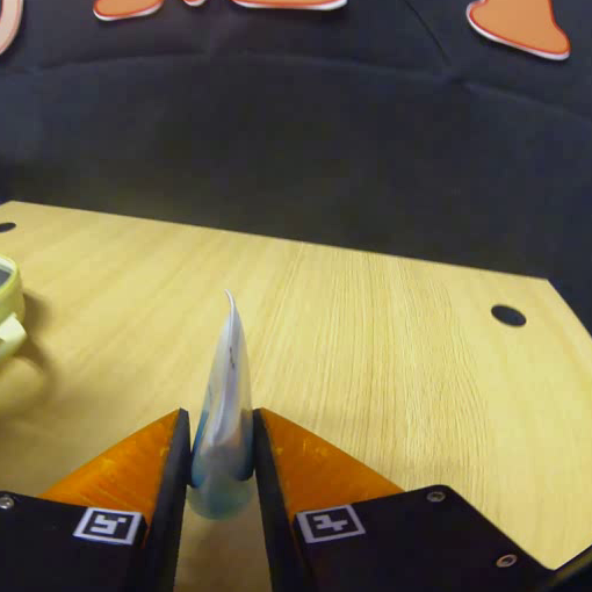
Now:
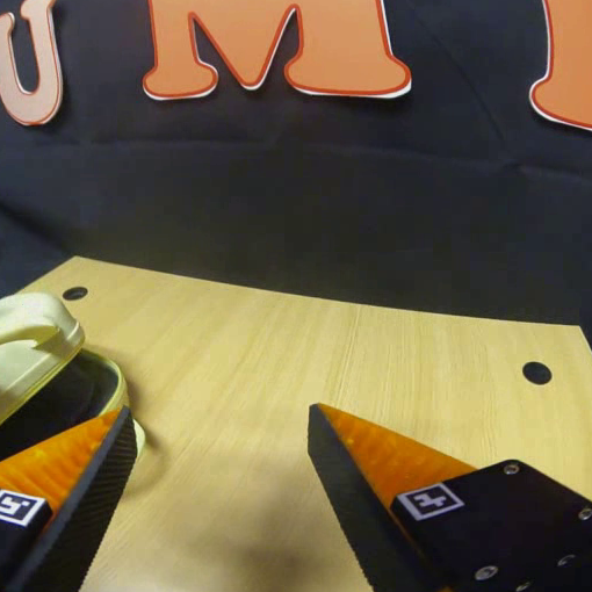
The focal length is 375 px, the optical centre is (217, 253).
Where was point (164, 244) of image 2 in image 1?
[97, 175]
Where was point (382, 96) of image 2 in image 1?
[318, 7]
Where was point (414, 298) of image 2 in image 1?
[362, 232]
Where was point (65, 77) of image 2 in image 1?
[25, 10]
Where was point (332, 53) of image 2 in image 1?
out of view
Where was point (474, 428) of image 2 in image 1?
[445, 364]
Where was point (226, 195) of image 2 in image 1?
[162, 114]
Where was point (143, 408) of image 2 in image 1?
[43, 325]
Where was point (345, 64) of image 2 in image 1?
out of view
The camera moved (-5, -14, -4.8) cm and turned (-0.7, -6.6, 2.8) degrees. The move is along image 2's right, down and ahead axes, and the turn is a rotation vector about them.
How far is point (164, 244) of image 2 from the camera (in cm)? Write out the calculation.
In image 1: (97, 175)
Lens distortion: too large to triangulate
Depth by eye ≈ 71.7 cm
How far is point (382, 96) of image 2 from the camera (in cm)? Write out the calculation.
In image 1: (318, 7)
Lens distortion: too large to triangulate
Depth by eye ≈ 38.8 cm
